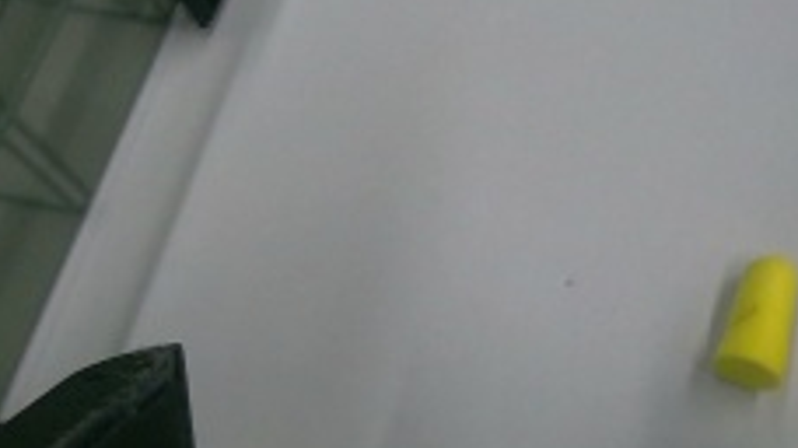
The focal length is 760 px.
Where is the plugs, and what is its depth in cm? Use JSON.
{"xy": [757, 323], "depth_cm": 13.7}
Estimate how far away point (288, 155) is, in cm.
16.2
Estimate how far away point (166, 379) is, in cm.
8.1
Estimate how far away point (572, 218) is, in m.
0.157
